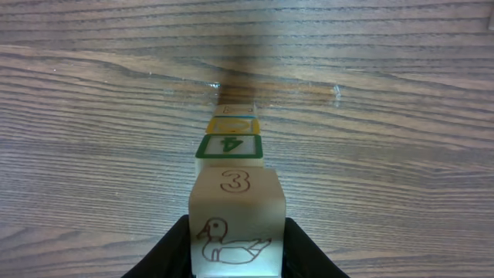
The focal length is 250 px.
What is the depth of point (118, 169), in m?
0.211
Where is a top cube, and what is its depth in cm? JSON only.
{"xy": [227, 110], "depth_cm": 17.0}
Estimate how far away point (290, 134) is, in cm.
19.6
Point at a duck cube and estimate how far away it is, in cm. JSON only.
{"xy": [237, 197], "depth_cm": 7.6}
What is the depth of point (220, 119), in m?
0.148
